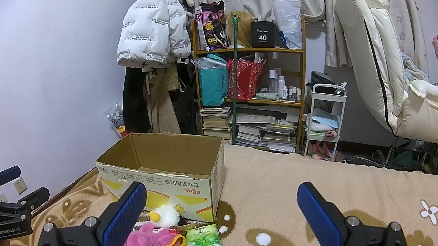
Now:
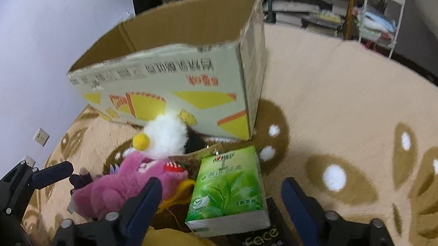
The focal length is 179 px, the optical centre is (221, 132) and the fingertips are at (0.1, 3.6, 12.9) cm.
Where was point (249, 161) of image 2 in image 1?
[213, 229]
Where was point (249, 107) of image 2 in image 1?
[213, 204]
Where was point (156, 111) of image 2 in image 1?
[161, 202]
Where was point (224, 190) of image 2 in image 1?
[202, 239]
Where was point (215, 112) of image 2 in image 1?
[195, 207]
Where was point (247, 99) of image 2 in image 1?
[212, 201]
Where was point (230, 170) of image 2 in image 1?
[204, 232]
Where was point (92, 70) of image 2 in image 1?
[126, 171]
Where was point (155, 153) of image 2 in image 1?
[162, 224]
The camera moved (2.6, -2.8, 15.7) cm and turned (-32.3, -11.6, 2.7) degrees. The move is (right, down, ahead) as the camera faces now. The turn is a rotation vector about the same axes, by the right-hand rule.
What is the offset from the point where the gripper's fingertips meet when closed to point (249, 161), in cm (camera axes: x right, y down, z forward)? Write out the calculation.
In image 1: (213, 229)
Lens distortion: too large to triangulate
Depth by eye ≈ 14.1 cm
Right of the camera = (x − centre x) × depth / focal length = (249 − 221) × 14.1 / 179 = 2.2 cm
Down from the camera = (y − centre y) × depth / focal length = (161 − 132) × 14.1 / 179 = 2.3 cm
From the fingertips = (right, down, depth) − fingertips = (2.2, 2.3, 14.1) − (0.1, 3.6, 12.9) = (2.1, -1.3, 1.2) cm
Between the fingers? maybe
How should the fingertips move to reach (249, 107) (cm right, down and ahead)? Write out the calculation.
In image 1: (213, 204)
Lens distortion: small
Without the rotation = (213, 204) rotated by (32.3, 11.6, -2.7) degrees = (251, 99)
Disparity in y = 99 − 107 = -8 px, too small to triangulate
Depth by eye ≈ 15.0 cm
Right of the camera = (x − centre x) × depth / focal length = (249 − 221) × 15.0 / 179 = 2.3 cm
Down from the camera = (y − centre y) × depth / focal length = (107 − 132) × 15.0 / 179 = -2.1 cm
From the fingertips = (right, down, depth) − fingertips = (2.3, -2.1, 15.0) − (0.1, 3.6, 12.9) = (2.2, -5.7, 2.1) cm
Between the fingers? no
